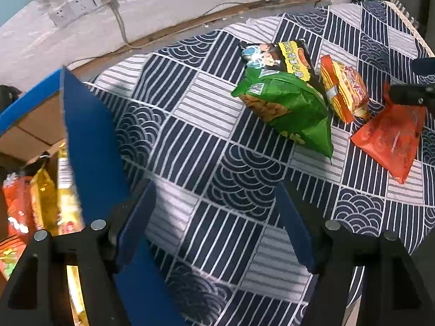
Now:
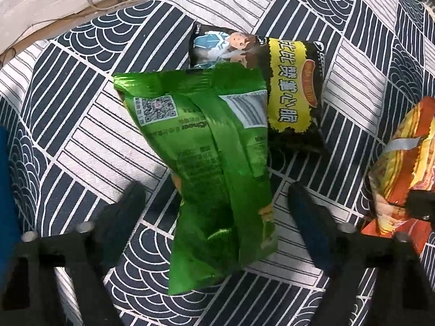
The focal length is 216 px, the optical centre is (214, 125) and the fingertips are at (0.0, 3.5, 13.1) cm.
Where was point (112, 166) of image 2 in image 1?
[209, 113]
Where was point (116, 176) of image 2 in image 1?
[212, 118]
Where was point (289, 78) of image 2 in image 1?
[293, 58]
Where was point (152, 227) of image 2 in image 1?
[236, 144]
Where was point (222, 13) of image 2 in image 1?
[254, 35]
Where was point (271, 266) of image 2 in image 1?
[308, 166]
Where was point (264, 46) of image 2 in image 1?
[277, 47]
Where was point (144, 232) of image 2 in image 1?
[232, 147]
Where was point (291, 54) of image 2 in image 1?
[290, 47]
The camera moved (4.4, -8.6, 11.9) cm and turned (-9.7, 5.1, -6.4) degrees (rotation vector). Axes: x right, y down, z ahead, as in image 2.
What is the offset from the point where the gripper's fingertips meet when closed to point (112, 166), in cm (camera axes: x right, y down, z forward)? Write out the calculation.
Same point in image 1: (209, 113)
Lens distortion: noticeable, but triangulation still works here
Corrected for the turn = (209, 113) rotated by (9.7, -5.1, 6.4) degrees = (193, 74)
Disparity in y = 74 − 166 = -92 px
Pixels from centre = 74 − 125 = -51 px
Depth = (focal length × move down − pixels from centre × move ahead) ÷ disparity = (216 × (-8.6) − (-51) × 11.9) ÷ (-92) = (-1857.6 − (-606.9)) ÷ (-92) = -1250.7 ÷ (-92) = 13.6 cm
Right of the camera ≈ -7.1 cm
Down from the camera ≈ 2.9 cm
From the fingertips = (right, down, depth) − fingertips = (-7.1, 2.9, 13.6) − (0.0, 3.5, 13.1) = (-7.1, -0.6, 0.5) cm
Between the fingers? no
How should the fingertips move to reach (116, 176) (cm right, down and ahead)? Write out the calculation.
Same point in image 1: (212, 118)
Lens distortion: noticeable, but triangulation still works here
Corrected for the turn = (212, 118) rotated by (9.7, -5.1, 6.4) degrees = (195, 79)
Disparity in y = 79 − 176 = -97 px
Pixels from centre = 79 − 125 = -46 px
Depth = (focal length × move down − pixels from centre × move ahead) ÷ disparity = (216 × (-8.6) − (-46) × 11.9) ÷ (-97) = (-1857.6 − (-547.4)) ÷ (-97) = -1310.2 ÷ (-97) = 13.5 cm
Right of the camera ≈ -6.8 cm
Down from the camera ≈ 3.5 cm
From the fingertips = (right, down, depth) − fingertips = (-6.8, 3.5, 13.5) − (0.0, 3.5, 13.1) = (-6.8, 0.0, 0.4) cm
Between the fingers? no
